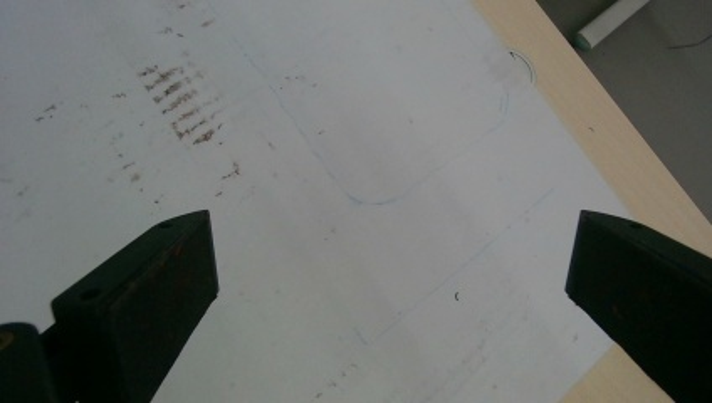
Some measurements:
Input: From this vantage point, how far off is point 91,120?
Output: 25.5 cm
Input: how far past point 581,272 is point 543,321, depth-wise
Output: 19.6 cm
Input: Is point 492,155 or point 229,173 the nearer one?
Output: point 229,173
